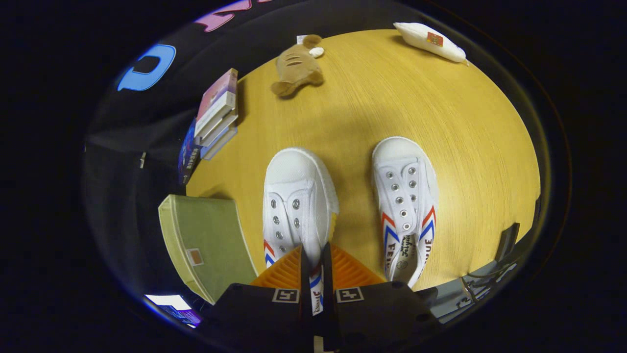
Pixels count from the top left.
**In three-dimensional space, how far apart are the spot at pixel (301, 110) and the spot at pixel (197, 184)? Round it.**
Looks like 48 centimeters.

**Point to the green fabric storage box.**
(210, 240)

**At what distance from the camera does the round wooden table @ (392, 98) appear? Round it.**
Close to 23 centimeters.

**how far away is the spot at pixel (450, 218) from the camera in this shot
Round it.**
17 centimeters, roughly.

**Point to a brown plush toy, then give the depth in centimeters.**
(296, 68), 26 centimeters

